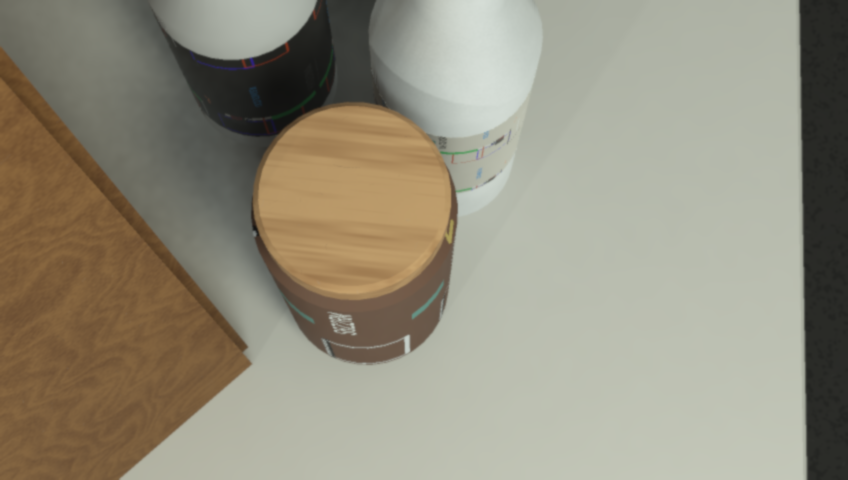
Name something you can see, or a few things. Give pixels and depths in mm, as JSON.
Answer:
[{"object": "jar", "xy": [357, 229], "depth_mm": 413}]

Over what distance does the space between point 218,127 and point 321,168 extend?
0.166 metres

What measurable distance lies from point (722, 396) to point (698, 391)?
0.034ft

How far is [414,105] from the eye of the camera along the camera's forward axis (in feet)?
1.437

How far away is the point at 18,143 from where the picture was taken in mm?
241

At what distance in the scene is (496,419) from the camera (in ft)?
1.809

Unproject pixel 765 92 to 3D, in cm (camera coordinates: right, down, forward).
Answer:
(15.5, -6.7, 58.6)

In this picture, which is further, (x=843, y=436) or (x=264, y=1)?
(x=843, y=436)

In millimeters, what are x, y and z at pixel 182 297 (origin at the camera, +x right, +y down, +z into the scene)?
(-75, 18, 399)

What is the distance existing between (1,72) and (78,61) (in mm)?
370

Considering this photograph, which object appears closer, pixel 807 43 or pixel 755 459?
pixel 755 459

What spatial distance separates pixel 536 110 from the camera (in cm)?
58.4

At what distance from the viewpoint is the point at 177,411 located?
52.2 cm

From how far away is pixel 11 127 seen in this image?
234 mm

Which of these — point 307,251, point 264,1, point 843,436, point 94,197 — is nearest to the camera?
point 94,197

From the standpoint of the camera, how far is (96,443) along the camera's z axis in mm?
467

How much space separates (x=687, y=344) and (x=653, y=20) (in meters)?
0.151

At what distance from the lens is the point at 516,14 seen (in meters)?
0.415
